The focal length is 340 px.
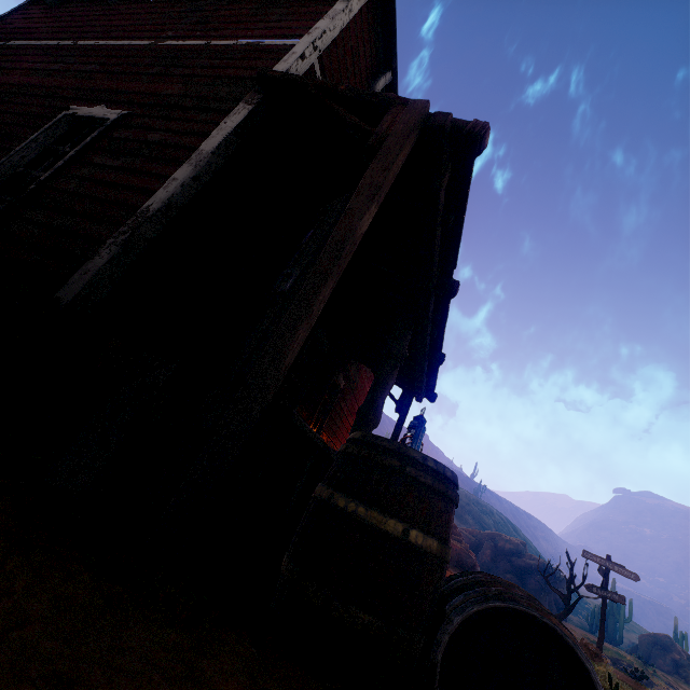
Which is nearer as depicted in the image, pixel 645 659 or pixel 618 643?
pixel 645 659

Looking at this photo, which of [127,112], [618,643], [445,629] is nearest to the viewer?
[445,629]

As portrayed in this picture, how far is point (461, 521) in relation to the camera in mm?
55094

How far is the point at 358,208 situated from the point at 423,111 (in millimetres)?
1179

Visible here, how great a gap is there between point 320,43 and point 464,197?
2770 millimetres

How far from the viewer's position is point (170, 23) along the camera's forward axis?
17.2ft

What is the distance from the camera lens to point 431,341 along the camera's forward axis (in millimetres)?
6109

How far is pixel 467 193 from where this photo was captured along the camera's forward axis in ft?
11.1

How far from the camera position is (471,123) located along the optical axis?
9.04 ft

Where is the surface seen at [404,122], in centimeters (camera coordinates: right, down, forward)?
(47, -174, 270)

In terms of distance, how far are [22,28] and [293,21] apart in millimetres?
6054

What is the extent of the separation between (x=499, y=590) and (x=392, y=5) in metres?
7.09

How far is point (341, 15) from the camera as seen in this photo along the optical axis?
441cm

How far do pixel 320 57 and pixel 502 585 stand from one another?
557 cm

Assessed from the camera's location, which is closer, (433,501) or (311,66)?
(433,501)

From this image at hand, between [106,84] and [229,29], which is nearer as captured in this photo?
[106,84]

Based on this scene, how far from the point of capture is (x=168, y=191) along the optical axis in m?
3.01

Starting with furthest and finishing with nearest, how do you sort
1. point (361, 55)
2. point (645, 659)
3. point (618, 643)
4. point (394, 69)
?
point (618, 643) > point (645, 659) > point (394, 69) > point (361, 55)

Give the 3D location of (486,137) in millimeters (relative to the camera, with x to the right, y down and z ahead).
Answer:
(1138, -1666, 2770)

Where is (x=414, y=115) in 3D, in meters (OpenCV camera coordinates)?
(0.55, -1.80, 2.72)

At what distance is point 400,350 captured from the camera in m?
5.21

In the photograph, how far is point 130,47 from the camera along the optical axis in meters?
4.98

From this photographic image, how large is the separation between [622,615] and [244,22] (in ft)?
182
